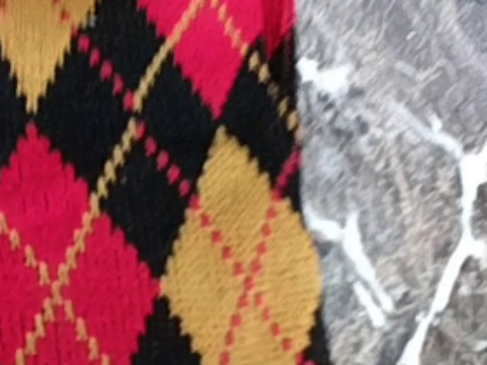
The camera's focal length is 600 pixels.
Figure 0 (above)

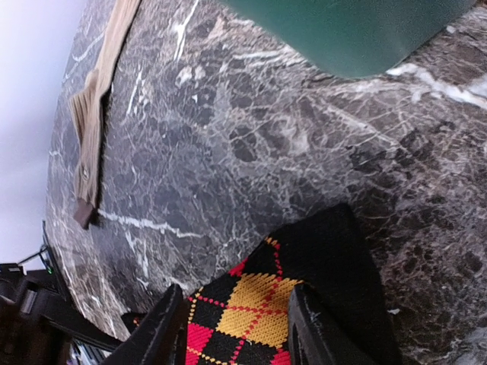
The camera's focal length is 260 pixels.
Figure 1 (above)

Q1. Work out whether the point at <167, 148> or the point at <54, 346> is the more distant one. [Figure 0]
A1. point at <167, 148>

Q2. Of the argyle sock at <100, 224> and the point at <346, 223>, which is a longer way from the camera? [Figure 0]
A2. point at <346, 223>

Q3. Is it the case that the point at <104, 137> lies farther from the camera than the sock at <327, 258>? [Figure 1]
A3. Yes.

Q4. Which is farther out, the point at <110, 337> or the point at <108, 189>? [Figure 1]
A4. point at <108, 189>

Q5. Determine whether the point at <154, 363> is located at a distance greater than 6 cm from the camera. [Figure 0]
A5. Yes.

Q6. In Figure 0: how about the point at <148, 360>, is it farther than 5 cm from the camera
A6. Yes.

